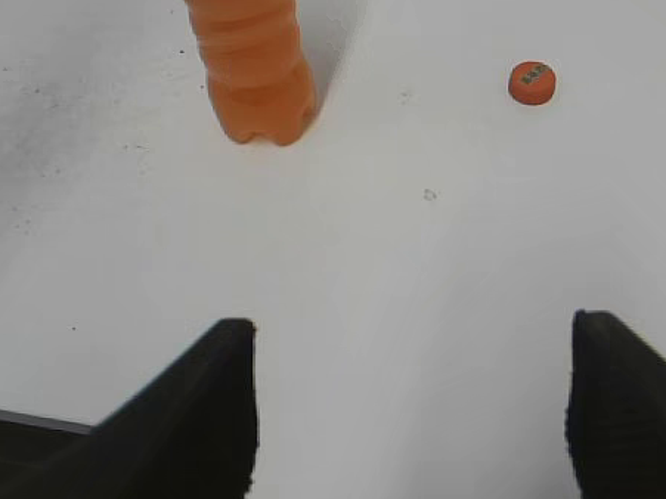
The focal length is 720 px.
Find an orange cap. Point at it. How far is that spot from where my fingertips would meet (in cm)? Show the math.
Where the fingertips would meet: pixel (417, 373), depth ≈ 12.1 cm
Orange cap: pixel (533, 78), depth ≈ 46.2 cm
Ahead = object depth - fingertip depth = 46.2 - 12.1 = 34.1 cm
Right of the fingertips ≈ 7.1 cm
Down from the fingertips ≈ -11.6 cm
Distance = sqrt(ahead^2 + right^2 + down^2) = sqrt(34.1^2 + 7.1^2 + (-11.6)^2) = 36.7 cm
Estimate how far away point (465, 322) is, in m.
0.381
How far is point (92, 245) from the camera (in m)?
0.402
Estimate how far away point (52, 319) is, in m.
0.374
